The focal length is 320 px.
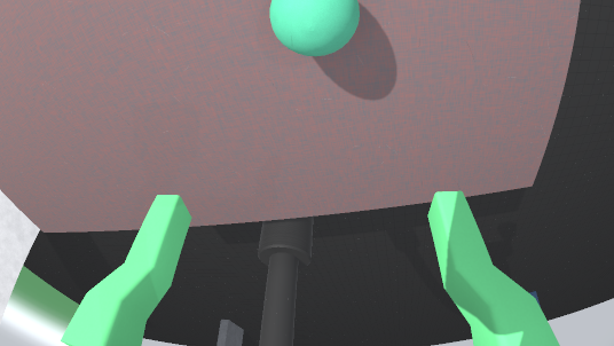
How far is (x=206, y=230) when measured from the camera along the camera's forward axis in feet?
5.623

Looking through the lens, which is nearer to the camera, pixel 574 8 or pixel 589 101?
pixel 574 8

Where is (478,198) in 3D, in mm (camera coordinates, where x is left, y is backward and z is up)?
(-822, -1380, -127)

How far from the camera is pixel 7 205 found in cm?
113.2

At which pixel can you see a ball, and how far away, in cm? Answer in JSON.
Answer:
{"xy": [314, 13], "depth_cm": 18.8}

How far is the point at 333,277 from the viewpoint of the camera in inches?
80.56

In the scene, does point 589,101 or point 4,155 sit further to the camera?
point 589,101

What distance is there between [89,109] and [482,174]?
1.682 ft

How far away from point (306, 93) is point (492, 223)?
5.336 ft

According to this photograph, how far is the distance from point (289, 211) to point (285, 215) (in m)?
0.013

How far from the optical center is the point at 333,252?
5.880 feet

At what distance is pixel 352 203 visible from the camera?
0.430 meters

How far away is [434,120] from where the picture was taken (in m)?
0.320

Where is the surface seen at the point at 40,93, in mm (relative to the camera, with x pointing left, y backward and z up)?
(359, -315, 104)

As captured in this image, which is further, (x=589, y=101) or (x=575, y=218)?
(x=575, y=218)

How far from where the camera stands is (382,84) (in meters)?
0.294

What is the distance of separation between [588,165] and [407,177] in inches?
58.80

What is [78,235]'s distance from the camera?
6.510 feet
